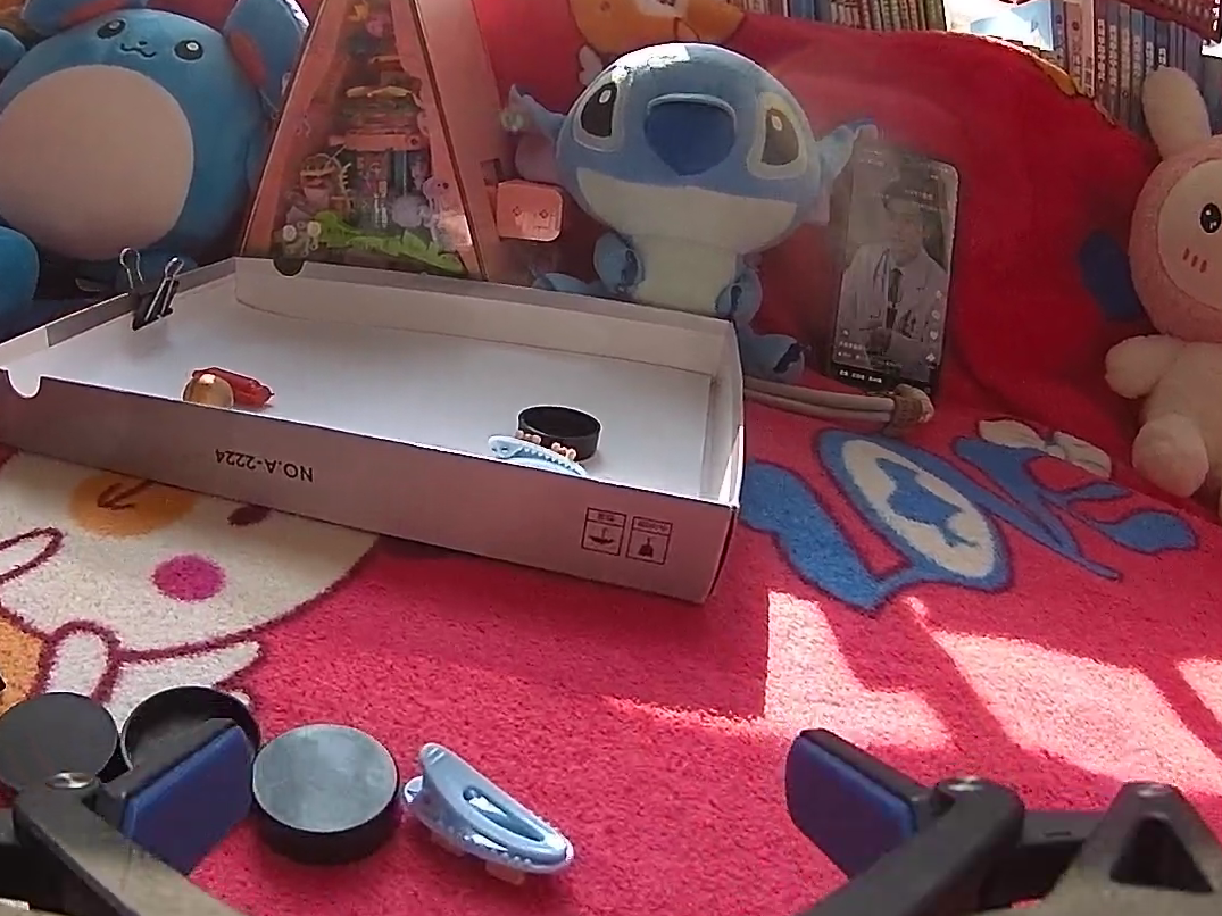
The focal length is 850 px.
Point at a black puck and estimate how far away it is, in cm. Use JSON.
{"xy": [324, 783], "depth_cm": 17.3}
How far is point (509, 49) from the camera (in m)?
0.50
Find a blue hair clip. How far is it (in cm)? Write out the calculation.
Position in the image: (451, 798)
Edges: (418, 776), (550, 874)
Size in the image = √((550 − 418)² + (874 − 776)²) = 164 px
True size ≈ 3.4 cm
Distance = focal length × true size / size in the image = 850 × 3.4 / 164 = 17.6 cm
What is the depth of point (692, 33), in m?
0.48
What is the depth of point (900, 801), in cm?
9.1
